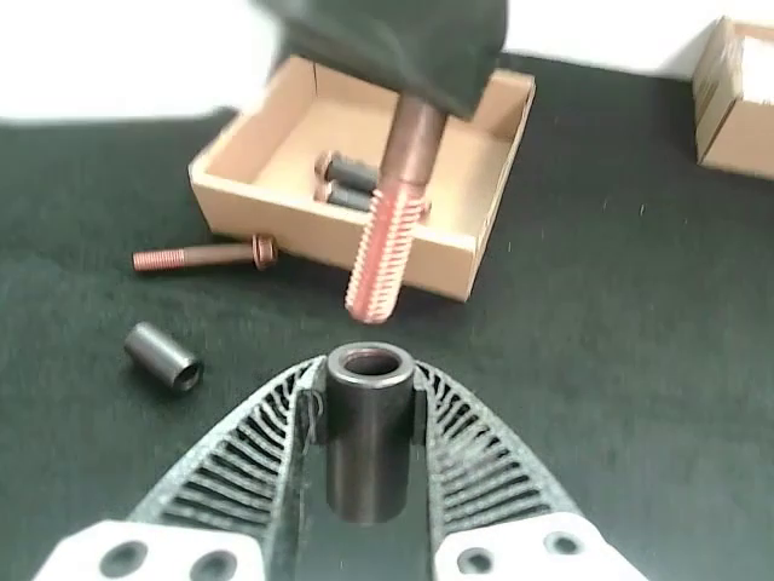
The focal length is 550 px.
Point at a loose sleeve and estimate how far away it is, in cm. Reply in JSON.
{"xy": [162, 358], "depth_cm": 25.0}
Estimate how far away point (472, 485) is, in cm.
9.0
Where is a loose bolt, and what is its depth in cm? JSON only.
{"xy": [198, 257], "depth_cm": 30.1}
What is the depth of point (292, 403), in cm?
11.0
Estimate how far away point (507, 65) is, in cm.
44.6
